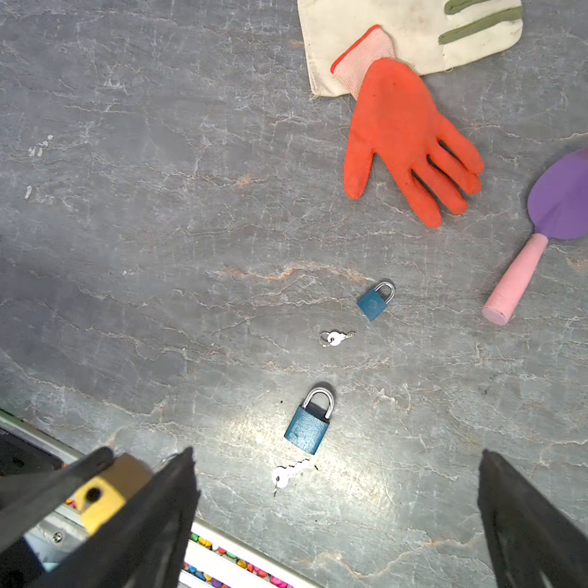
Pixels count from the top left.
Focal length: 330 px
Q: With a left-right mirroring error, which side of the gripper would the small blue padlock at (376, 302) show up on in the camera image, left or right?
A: left
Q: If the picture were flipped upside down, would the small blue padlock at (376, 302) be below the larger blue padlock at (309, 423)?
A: yes
